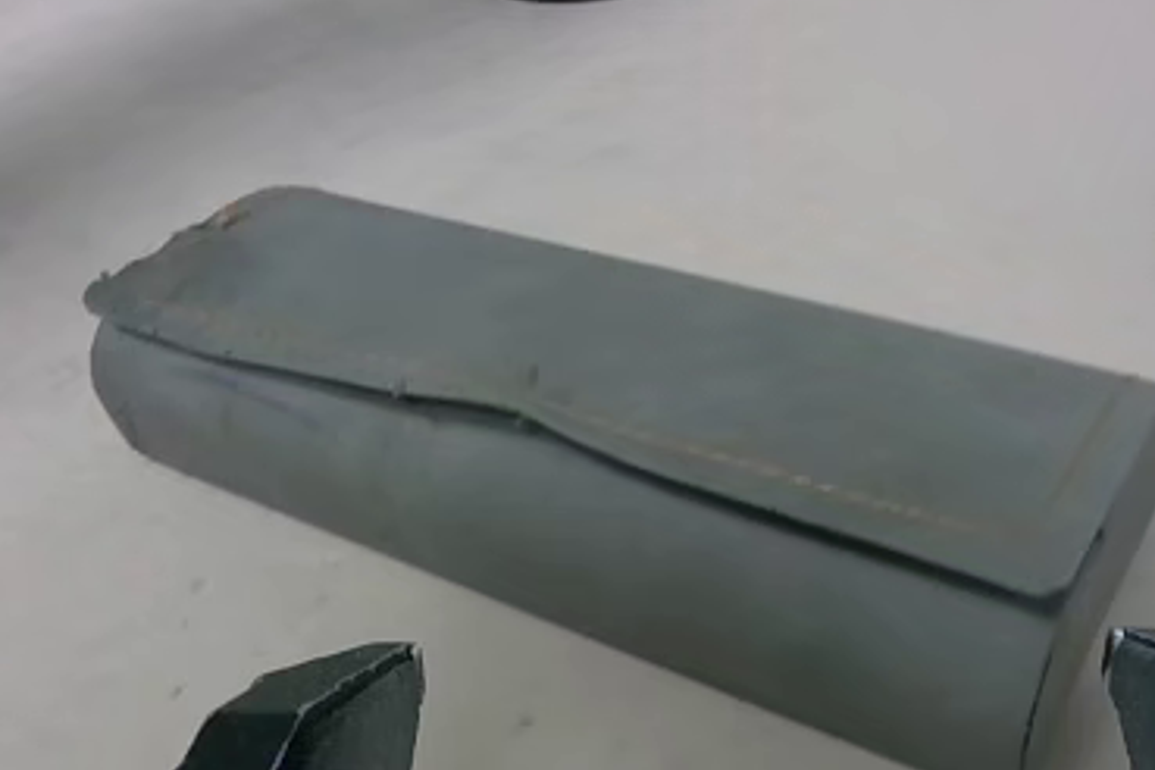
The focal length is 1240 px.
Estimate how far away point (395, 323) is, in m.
0.173
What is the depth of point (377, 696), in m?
0.091
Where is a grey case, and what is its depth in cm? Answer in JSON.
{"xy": [865, 521], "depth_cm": 13.1}
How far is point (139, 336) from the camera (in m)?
0.186
